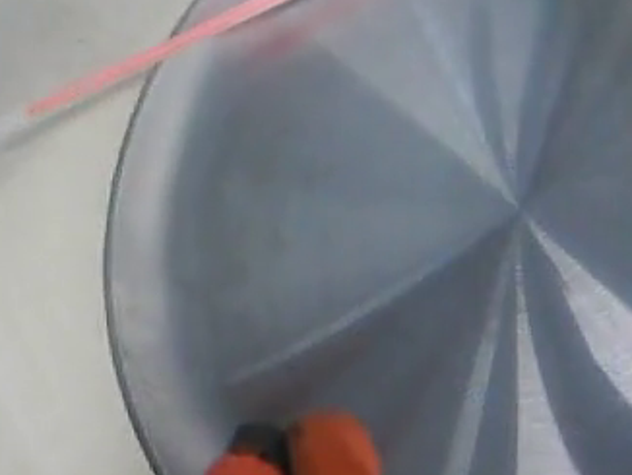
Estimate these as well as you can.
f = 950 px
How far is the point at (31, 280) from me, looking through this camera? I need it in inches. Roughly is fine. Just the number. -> 13
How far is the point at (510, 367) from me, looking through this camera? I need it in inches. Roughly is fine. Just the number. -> 11
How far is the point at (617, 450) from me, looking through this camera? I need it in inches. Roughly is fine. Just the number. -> 10
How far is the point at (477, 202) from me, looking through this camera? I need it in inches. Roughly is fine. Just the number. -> 11
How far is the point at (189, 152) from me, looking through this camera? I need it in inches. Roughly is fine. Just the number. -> 12
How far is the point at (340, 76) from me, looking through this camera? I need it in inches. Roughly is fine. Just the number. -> 12
